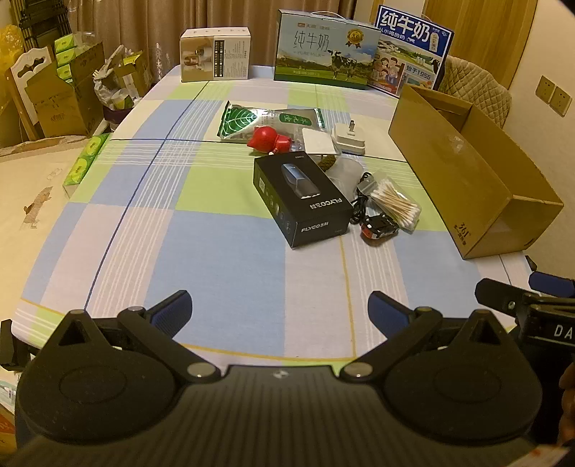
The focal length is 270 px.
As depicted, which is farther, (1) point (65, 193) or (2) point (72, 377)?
(1) point (65, 193)

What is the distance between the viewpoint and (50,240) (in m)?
0.27

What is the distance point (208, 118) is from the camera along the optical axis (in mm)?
493

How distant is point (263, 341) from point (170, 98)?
1.862ft

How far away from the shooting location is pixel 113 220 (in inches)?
12.27

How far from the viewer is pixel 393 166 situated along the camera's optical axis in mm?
460

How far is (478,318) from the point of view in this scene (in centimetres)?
7.4

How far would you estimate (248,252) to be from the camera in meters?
0.31

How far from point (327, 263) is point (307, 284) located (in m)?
0.04

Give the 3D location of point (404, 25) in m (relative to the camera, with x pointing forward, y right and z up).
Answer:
(0.528, 0.341, 0.570)

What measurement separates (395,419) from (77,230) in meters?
0.40

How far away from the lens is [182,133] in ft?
1.49

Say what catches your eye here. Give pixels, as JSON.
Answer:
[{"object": "wooden door", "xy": [478, 32]}]

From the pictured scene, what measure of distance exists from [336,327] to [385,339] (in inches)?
2.17

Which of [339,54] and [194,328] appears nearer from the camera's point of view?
[194,328]

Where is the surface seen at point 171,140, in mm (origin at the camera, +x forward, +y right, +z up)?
(437, -199, 161)

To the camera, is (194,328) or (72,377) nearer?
(72,377)

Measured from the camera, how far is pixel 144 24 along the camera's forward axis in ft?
3.56
